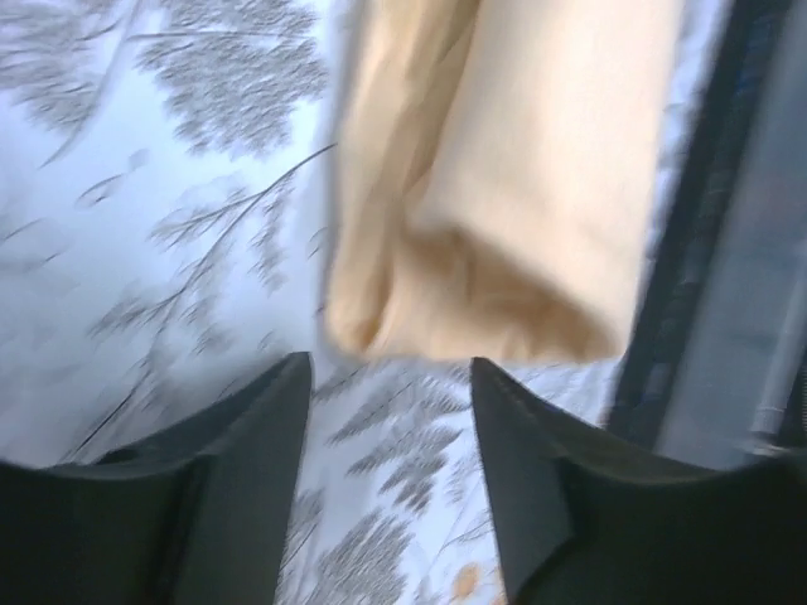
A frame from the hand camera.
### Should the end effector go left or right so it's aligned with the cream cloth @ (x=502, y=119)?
Right.

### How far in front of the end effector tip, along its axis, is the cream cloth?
Roughly 0.043 meters.

